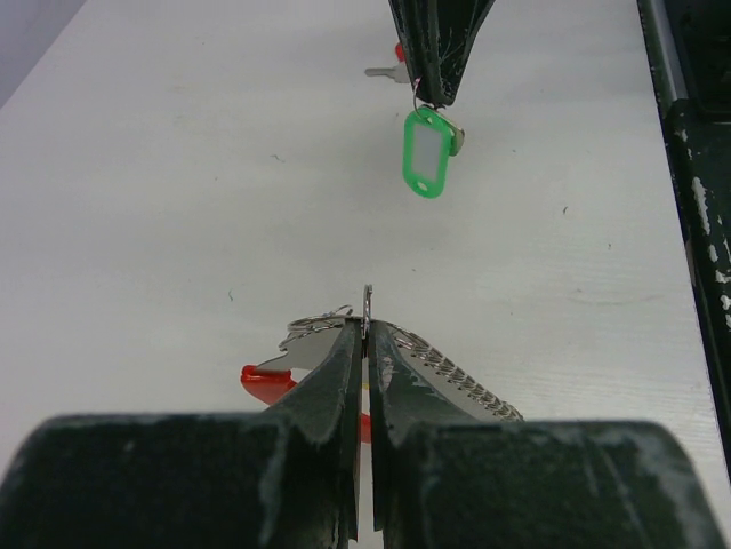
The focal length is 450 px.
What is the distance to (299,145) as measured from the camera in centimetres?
39.5

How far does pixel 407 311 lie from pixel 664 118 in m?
0.249

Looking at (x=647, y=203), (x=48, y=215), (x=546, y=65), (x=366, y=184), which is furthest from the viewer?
(x=48, y=215)

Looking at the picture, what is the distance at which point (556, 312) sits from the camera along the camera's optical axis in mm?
275

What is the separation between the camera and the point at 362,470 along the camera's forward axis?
0.091m

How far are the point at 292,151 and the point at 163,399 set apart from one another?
22.6 centimetres

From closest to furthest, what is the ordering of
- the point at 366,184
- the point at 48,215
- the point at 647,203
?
the point at 647,203 → the point at 366,184 → the point at 48,215

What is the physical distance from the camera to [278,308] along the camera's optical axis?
0.316 meters

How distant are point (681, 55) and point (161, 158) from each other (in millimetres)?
461

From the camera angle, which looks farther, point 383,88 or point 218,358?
point 383,88

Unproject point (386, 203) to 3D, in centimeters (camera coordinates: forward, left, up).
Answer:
(34.4, -1.1, 5.4)

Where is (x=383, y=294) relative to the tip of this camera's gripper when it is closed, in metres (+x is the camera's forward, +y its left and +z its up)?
(0.156, -0.010, 0.005)

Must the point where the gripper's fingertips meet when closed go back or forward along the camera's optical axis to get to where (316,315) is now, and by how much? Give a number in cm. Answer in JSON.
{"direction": "forward", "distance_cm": 15.8}

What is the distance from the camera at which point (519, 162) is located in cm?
33.9

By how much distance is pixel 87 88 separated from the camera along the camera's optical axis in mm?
520

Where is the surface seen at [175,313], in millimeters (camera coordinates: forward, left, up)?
(331, 147, -30)

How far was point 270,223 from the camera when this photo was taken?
35.7cm

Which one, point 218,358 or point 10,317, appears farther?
point 10,317

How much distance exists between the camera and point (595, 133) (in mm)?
340

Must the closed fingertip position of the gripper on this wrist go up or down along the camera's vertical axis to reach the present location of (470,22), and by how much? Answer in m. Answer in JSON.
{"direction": "up", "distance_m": 0.116}

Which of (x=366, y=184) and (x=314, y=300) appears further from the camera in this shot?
(x=366, y=184)

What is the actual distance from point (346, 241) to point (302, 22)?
0.313 meters

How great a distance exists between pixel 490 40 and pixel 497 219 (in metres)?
0.209

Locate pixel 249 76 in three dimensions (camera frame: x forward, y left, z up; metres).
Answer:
(0.465, 0.129, 0.207)

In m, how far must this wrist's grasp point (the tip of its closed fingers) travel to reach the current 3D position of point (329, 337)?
0.012

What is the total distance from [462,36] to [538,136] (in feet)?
0.673

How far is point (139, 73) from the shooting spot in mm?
513
